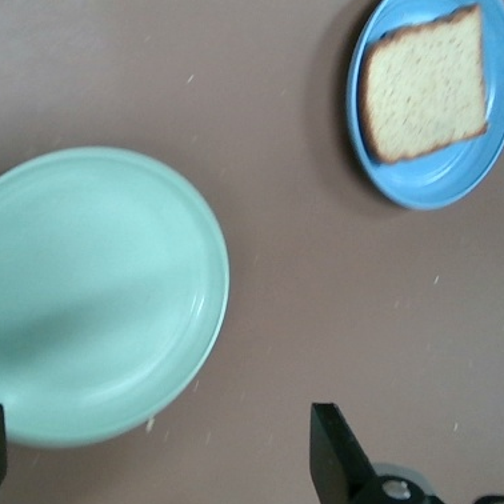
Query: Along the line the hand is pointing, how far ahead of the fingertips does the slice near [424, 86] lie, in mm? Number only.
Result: 276
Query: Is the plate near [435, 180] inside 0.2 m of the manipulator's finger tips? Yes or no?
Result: no
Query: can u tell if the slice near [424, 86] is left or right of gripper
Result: right
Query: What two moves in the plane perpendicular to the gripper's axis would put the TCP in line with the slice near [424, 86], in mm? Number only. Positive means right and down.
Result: (202, -149)
